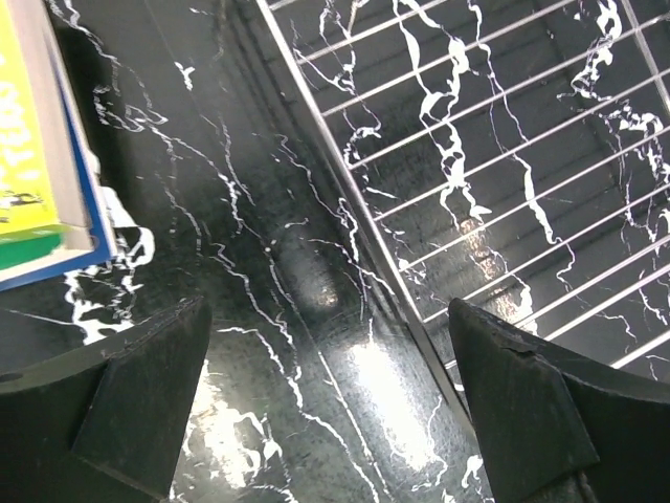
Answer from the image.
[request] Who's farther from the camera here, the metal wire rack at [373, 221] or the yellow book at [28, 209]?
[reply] Looks like the metal wire rack.
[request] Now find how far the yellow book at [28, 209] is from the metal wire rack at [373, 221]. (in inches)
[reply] Around 6.5 inches.
